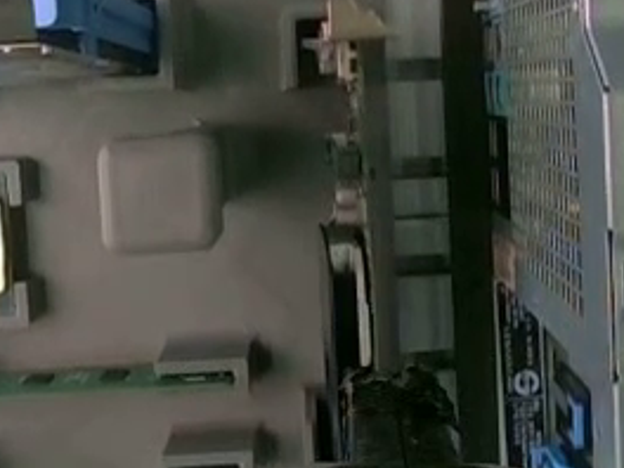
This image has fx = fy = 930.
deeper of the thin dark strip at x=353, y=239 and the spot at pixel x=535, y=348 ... spot at pixel x=535, y=348
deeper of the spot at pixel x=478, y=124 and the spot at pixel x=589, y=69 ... spot at pixel x=478, y=124
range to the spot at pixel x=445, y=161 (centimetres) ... 36.3
